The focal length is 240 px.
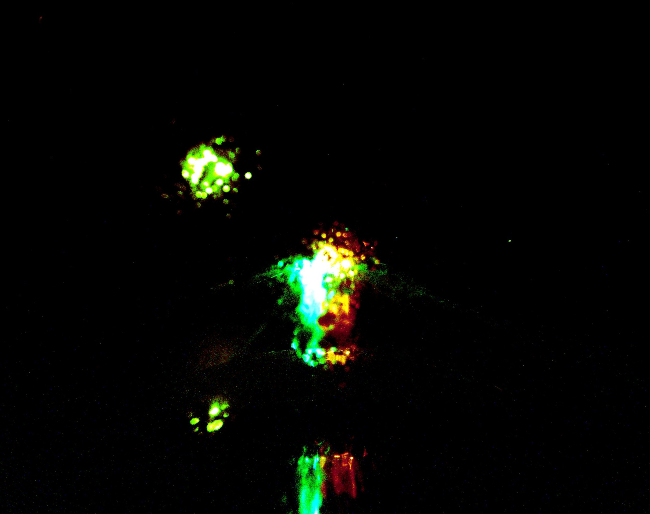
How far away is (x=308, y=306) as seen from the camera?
724 cm

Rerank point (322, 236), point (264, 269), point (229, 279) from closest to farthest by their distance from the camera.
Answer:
point (229, 279) → point (264, 269) → point (322, 236)

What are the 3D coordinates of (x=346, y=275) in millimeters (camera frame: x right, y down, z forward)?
(946, 1105, 13328)

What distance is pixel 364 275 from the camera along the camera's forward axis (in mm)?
17021

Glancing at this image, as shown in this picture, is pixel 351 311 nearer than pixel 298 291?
Yes

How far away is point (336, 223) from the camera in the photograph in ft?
242

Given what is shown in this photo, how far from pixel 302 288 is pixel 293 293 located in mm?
1381

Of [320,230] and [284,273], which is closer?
[284,273]

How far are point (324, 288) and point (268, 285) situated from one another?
3034 mm

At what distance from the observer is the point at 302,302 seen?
314 inches

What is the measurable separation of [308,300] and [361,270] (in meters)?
13.3

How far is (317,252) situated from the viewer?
202ft

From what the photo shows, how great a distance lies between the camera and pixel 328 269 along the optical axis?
43.8 ft

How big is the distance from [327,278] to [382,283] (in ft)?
10.1

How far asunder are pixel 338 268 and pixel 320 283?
1284mm

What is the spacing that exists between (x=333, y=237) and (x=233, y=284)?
5990 cm

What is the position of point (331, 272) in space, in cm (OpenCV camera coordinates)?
(13, 90, 1335)

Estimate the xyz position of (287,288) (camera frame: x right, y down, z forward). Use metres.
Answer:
(-1.95, 1.54, 11.33)

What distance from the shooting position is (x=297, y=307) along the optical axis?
7183 millimetres

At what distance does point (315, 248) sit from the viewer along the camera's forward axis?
73478mm

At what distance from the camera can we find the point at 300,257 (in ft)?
243

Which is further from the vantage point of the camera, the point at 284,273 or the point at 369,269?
the point at 284,273

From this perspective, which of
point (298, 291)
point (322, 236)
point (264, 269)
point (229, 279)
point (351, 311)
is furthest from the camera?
point (322, 236)
